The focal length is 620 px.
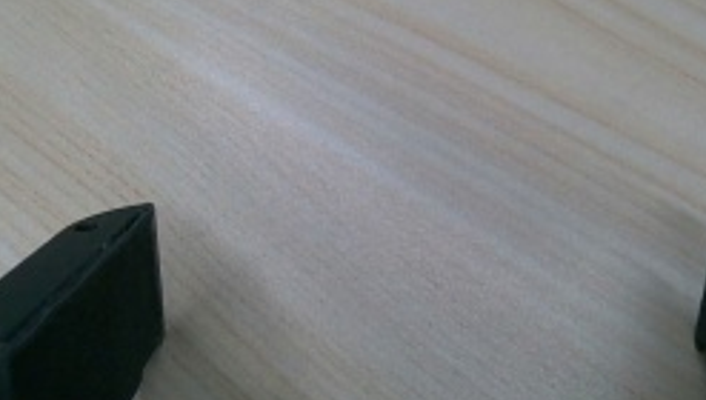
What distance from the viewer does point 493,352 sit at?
0.098 m

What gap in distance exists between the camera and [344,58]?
0.125m

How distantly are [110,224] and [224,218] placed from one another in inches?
1.27

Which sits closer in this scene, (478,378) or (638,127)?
(478,378)

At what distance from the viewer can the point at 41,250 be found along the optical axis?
0.072m

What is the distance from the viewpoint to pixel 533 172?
0.369ft

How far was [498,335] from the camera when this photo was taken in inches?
3.91

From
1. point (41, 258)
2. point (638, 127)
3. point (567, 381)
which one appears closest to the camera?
point (41, 258)

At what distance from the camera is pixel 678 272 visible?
0.103 meters

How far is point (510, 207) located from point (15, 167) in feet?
0.296

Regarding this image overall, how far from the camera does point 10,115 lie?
120 mm

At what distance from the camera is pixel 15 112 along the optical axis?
0.121 metres

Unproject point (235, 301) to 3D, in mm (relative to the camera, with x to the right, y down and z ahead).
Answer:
(-19, 17, 103)

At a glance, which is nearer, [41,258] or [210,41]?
[41,258]

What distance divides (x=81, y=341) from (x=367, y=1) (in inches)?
3.65

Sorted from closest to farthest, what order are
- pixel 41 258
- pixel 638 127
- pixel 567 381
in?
pixel 41 258
pixel 567 381
pixel 638 127

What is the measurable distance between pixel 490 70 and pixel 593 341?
0.056 m

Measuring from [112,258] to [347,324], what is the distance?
0.135ft

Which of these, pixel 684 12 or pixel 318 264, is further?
pixel 684 12

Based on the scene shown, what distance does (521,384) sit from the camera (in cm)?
9.6

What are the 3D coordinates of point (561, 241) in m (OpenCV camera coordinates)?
(0.036, 0.007, 0.106)

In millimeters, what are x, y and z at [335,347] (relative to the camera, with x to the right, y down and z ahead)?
(-3, 23, 99)
